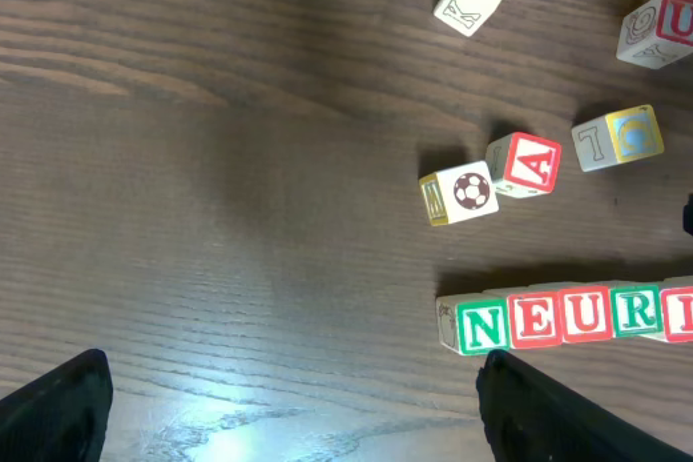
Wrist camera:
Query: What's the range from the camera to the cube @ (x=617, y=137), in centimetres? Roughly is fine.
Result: 25cm.
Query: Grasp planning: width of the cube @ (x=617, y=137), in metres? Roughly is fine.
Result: 0.03m.
